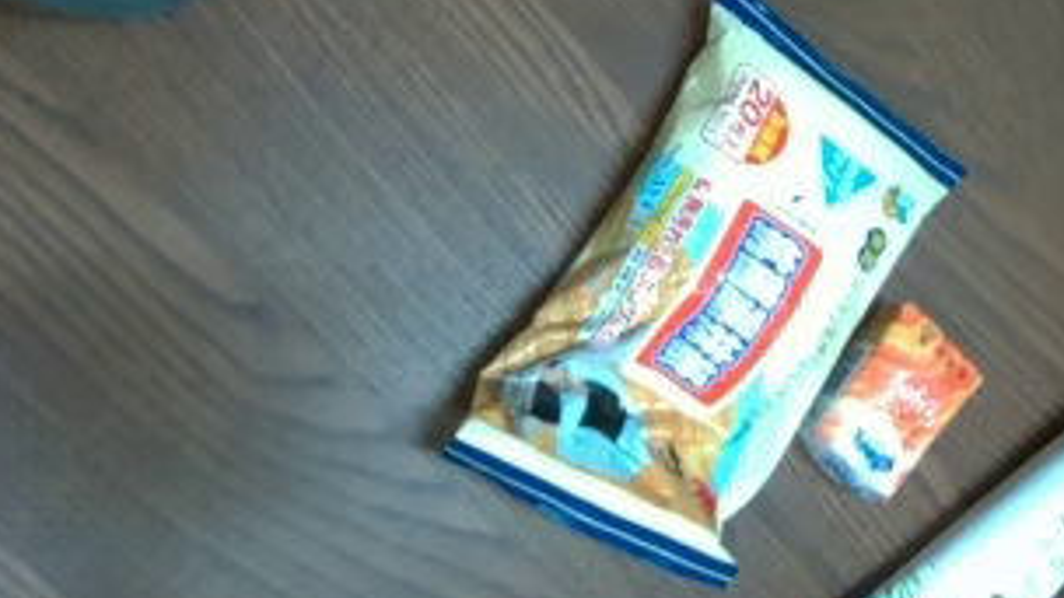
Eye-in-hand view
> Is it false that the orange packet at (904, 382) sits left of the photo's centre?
Yes.
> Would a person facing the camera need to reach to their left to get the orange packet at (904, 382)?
Yes.
